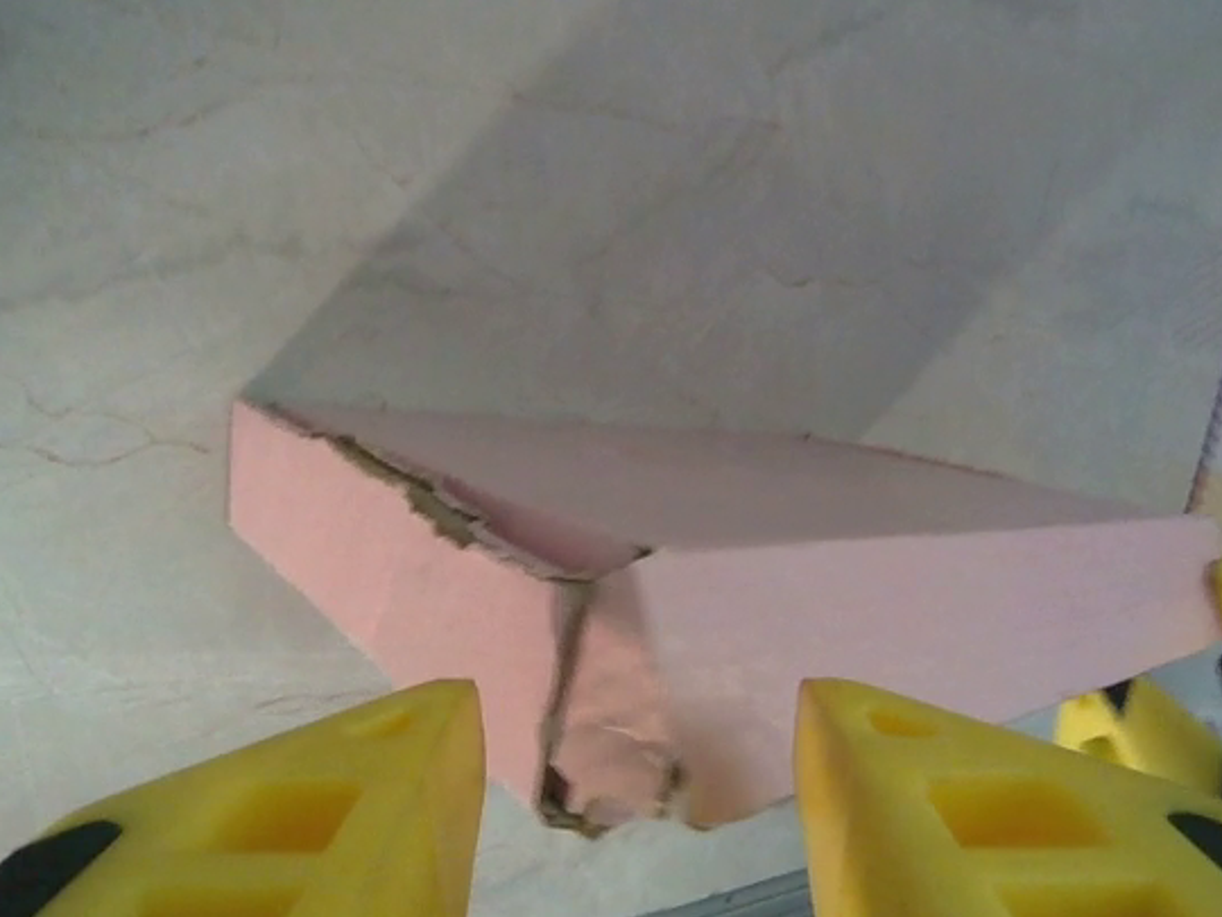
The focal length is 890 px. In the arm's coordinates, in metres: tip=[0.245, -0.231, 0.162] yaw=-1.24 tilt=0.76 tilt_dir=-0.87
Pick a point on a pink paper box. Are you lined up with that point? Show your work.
Pink paper box: at (637, 589)
Spot straight below the gripper: (568, 681)
Offset right in the picture: about 0.006 m
Offset up in the picture: about 0.011 m
Picture right, in the arm's axes = (cos(yaw), sin(yaw)) = (cos(-1.24), sin(-1.24)) = (0.325, -0.946)
Picture up, in the arm's axes = (-sin(yaw), cos(yaw)) = (0.946, 0.325)
Move = offset right * picture right + offset up * picture up = 0.006 * (0.325, -0.946) + 0.011 * (0.946, 0.325) = (0.012, -0.002) m
Goal = tip + move = (0.245, -0.231) + (0.012, -0.002) = (0.257, -0.233) m
Length of the move = sqrt(0.012^2 + (-0.002)^2) = 0.012 m
Lined up (within 0.02 m)? 0.012 < 0.02, so yes
